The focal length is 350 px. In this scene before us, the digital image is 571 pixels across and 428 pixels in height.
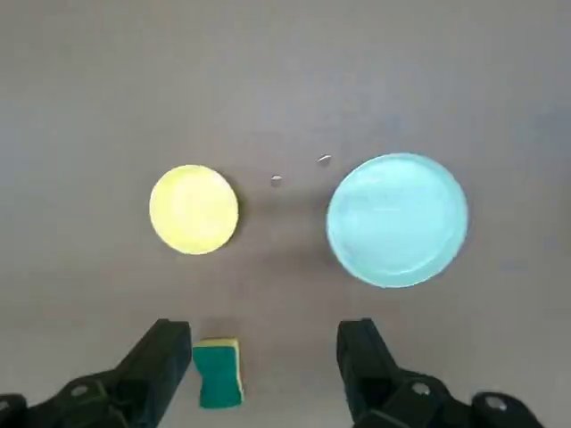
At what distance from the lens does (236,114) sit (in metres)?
0.47

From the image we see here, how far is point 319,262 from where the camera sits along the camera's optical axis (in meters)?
0.50

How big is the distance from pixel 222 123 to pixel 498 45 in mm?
367

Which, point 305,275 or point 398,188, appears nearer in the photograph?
point 398,188

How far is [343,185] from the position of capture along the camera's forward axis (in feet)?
1.52

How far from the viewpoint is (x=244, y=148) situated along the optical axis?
1.570ft

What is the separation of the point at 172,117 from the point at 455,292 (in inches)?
18.53

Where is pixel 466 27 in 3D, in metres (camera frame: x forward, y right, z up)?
(0.428, 0.223, 0.239)

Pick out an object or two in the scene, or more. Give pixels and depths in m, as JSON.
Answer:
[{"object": "small yellow dish", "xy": [194, 209], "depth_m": 0.492}, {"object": "sponge", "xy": [219, 372], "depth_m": 0.516}, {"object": "mint IKEA plate", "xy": [397, 219], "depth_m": 0.476}]

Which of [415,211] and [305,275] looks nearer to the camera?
[415,211]

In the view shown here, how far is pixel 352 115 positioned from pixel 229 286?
11.90 inches

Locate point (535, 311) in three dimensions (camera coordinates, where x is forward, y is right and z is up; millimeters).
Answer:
(489, 354, -135)

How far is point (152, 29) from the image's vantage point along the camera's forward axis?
45.8 centimetres

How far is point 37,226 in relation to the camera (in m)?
0.52

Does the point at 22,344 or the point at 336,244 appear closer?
the point at 336,244

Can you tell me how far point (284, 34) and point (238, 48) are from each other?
63mm

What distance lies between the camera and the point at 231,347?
0.51 meters

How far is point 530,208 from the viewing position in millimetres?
463
